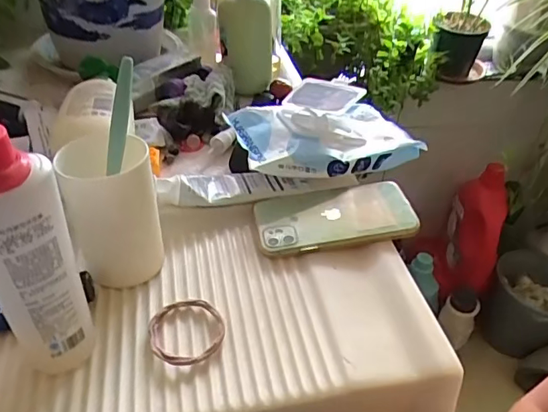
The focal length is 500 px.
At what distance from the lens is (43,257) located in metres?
0.297

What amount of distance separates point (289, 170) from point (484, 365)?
1265 mm

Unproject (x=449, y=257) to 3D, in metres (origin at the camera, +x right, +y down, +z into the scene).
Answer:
(0.579, 0.169, 1.649)

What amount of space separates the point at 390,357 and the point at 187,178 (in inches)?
10.07

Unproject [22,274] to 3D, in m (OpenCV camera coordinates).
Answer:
(-0.147, 0.040, 0.293)

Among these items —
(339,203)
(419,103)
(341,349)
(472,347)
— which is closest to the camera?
(341,349)

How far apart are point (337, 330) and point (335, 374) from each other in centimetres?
3.9

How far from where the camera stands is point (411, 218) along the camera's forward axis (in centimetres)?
47.4

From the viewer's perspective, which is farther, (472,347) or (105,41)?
(472,347)

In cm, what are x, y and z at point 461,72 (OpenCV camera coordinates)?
(50.0, -35.5, 133.7)

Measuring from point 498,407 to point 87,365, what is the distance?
1.452 meters

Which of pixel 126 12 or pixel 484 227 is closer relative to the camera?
pixel 126 12

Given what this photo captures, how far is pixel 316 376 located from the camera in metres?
0.361

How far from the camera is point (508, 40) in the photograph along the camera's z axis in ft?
4.020

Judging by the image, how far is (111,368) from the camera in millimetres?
365

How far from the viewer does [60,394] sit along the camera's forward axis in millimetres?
348

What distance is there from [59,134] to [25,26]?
1.361 feet

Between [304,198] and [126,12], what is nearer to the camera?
[304,198]

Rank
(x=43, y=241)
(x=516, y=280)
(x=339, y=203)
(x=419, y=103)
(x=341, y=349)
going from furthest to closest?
(x=516, y=280)
(x=419, y=103)
(x=339, y=203)
(x=341, y=349)
(x=43, y=241)

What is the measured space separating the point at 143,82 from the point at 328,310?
40.1 cm

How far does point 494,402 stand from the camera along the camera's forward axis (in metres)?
1.487

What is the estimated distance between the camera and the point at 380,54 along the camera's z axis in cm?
110.8

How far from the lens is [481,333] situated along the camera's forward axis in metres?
1.477
